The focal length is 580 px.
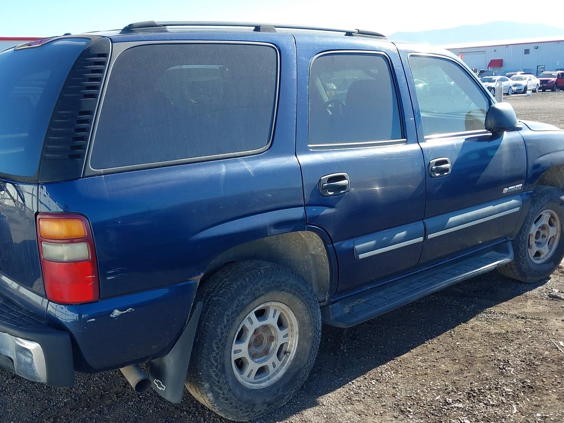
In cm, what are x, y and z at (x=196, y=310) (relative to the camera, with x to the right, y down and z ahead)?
(-42, 49, 285)

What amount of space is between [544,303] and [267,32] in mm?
3185

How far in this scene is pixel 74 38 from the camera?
2.79 meters

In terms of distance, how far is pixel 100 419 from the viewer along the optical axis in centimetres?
317

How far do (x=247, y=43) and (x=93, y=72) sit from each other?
0.91 meters

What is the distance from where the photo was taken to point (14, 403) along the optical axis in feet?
10.9

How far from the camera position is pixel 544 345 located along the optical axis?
13.3 ft

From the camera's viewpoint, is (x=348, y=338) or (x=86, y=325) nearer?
(x=86, y=325)

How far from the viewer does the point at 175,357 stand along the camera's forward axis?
9.28 feet

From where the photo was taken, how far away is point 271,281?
305 cm

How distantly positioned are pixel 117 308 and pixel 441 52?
3.10m

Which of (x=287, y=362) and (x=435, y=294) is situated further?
(x=435, y=294)

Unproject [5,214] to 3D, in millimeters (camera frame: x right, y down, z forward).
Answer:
(-1295, 13, 2639)

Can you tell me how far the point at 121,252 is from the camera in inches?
98.1

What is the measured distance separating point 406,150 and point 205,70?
1.50 m

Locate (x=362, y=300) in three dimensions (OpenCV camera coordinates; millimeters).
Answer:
(512, 570, 3738)

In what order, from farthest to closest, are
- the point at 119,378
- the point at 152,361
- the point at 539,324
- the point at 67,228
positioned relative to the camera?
the point at 539,324 → the point at 119,378 → the point at 152,361 → the point at 67,228

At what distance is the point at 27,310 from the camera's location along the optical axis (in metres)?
2.64

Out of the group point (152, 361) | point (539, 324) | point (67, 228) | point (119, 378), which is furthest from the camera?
point (539, 324)

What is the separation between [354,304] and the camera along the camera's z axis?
3.68 meters

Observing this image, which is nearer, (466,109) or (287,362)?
(287,362)

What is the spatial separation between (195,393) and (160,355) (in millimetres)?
386

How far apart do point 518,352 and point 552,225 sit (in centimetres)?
173
